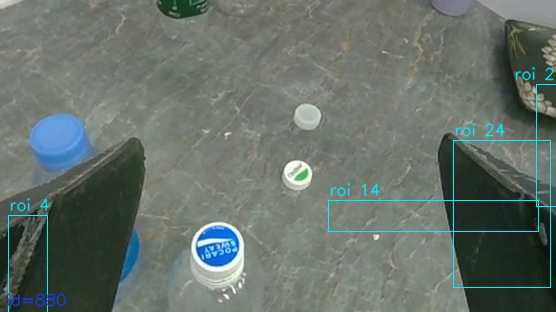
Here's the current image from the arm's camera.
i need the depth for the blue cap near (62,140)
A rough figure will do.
I'd say 0.31 m.
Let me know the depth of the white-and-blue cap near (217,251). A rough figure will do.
It's 0.29 m away.
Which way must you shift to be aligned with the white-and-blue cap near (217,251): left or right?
My answer: left.
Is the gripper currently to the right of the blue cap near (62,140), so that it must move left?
yes
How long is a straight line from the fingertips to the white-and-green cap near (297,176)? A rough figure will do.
Close to 0.42 m.
